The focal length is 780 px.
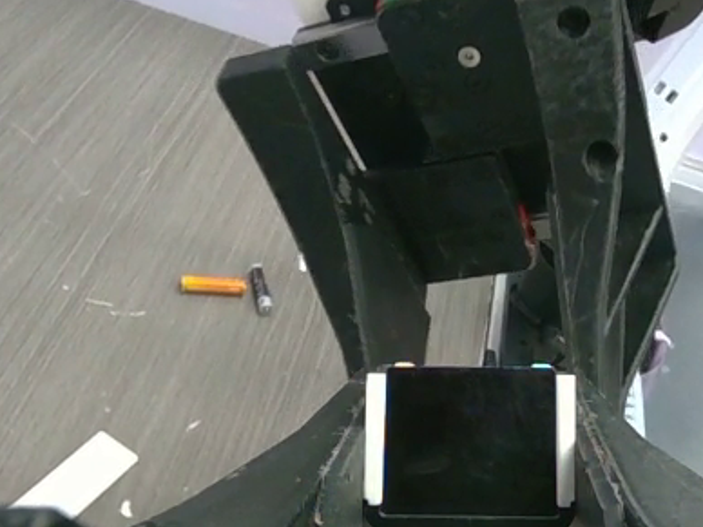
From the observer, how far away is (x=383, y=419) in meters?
0.112

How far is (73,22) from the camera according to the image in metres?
0.784

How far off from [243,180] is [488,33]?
1.633 ft

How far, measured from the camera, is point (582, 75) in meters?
0.175

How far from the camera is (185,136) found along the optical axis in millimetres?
698

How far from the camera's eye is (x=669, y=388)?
1.955ft

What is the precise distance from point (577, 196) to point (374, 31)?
0.067 meters

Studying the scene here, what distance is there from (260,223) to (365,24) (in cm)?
44.2

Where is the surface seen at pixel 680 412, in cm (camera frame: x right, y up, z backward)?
(25.8, -11.7, -57.9)

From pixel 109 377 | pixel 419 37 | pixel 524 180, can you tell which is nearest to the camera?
pixel 419 37

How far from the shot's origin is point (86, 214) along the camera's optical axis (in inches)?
24.09

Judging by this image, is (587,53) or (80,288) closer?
(587,53)

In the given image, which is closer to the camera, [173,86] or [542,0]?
[542,0]

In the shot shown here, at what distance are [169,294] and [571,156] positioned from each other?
43.1 cm

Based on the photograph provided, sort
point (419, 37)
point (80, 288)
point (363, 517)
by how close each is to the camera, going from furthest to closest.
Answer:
point (80, 288), point (419, 37), point (363, 517)

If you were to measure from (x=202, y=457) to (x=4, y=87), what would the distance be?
38.3 cm

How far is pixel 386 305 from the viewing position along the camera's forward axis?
221 mm

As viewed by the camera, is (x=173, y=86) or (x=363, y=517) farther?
(x=173, y=86)

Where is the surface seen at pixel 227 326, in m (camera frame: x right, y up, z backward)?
(-0.083, -0.044, -0.561)

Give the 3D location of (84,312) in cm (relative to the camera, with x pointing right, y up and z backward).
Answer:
(-17.2, -3.3, -54.8)

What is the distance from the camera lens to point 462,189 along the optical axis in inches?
8.91

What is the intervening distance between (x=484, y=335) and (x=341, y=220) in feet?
1.345

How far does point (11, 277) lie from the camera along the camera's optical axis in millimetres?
557
